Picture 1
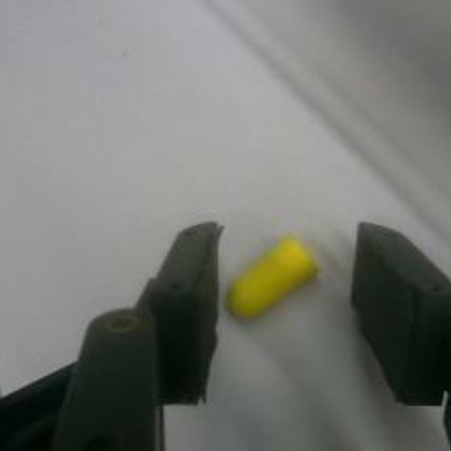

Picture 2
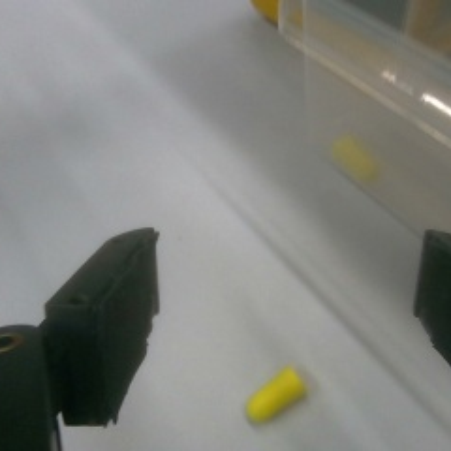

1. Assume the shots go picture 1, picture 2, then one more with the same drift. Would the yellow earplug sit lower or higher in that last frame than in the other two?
lower
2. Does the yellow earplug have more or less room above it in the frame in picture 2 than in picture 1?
more
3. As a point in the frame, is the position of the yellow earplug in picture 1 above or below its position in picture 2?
above
